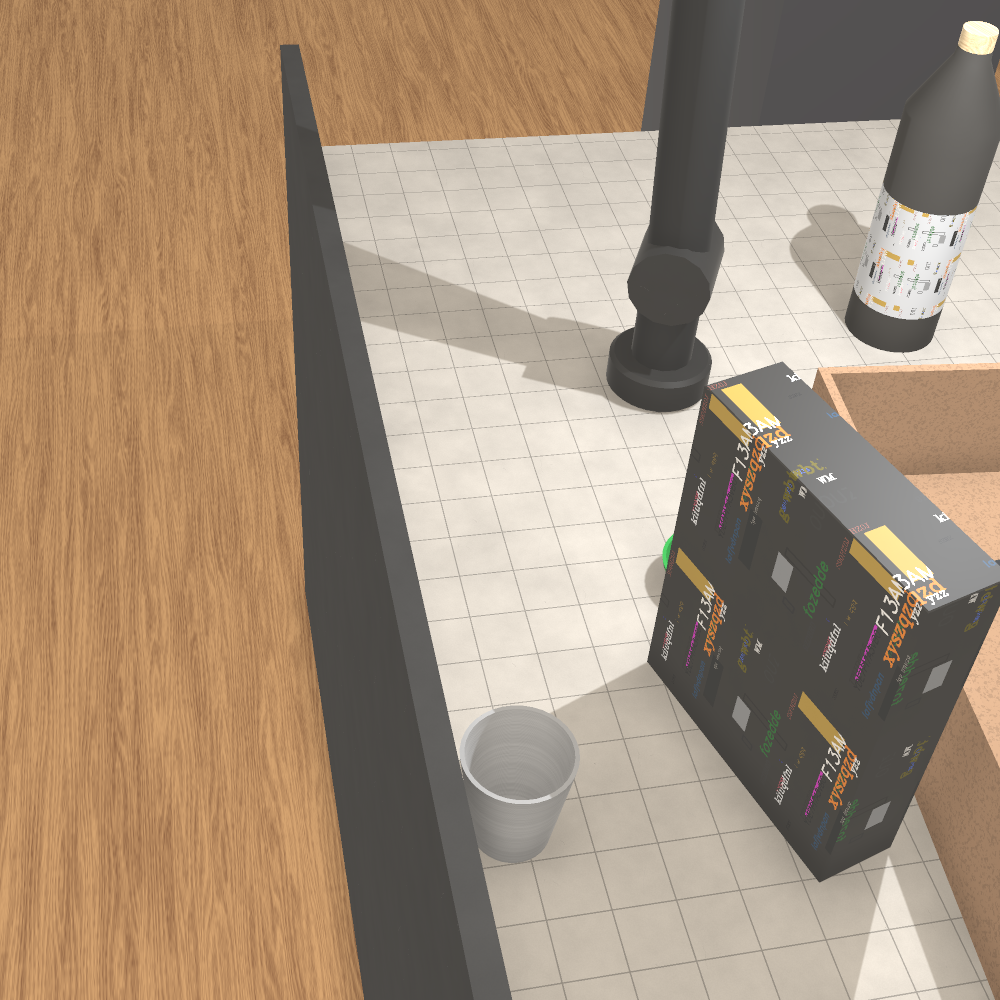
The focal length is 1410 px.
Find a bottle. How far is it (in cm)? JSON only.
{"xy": [928, 198], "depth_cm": 126.5}
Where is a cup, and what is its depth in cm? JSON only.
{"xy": [517, 771], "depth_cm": 96.0}
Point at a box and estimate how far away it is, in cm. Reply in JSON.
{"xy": [815, 615], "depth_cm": 85.4}
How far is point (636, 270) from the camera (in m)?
1.201
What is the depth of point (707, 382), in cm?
130.1
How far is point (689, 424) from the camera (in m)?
1.281
